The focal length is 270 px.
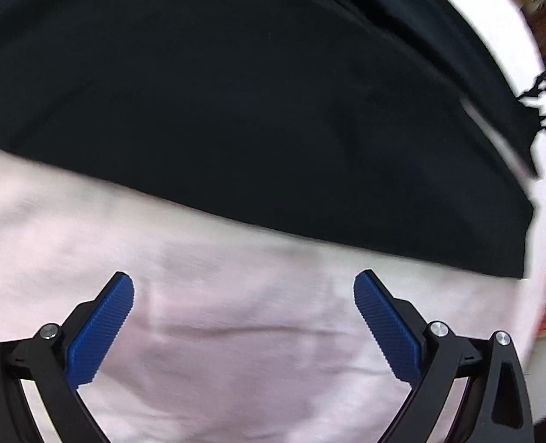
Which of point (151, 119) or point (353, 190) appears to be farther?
point (353, 190)

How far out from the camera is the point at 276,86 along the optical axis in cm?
13.3

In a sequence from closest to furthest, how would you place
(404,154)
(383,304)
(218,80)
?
(383,304), (218,80), (404,154)

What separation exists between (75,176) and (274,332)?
5.62 inches

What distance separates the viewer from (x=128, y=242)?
0.393ft

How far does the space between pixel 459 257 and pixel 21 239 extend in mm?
335

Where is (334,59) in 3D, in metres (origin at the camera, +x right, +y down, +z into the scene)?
(0.042, -0.102, 0.144)

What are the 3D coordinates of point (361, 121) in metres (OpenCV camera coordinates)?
(0.056, -0.060, 0.150)

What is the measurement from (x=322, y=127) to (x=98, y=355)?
0.15 meters

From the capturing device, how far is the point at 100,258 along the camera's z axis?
0.11 metres

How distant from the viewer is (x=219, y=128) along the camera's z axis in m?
0.12

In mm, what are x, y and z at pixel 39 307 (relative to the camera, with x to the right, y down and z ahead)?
(-127, 52, 100)

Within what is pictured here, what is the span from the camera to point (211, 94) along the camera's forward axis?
0.12 m

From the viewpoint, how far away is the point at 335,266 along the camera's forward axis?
6.48 inches

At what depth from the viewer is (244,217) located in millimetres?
138

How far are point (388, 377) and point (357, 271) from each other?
0.12 metres

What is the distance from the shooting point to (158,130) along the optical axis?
0.376 feet

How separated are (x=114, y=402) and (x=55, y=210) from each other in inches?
4.71

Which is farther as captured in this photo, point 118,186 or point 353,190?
point 353,190

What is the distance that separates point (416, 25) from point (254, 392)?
31.8 centimetres

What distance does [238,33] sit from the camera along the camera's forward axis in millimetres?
124

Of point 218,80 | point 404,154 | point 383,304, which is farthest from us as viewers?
point 404,154
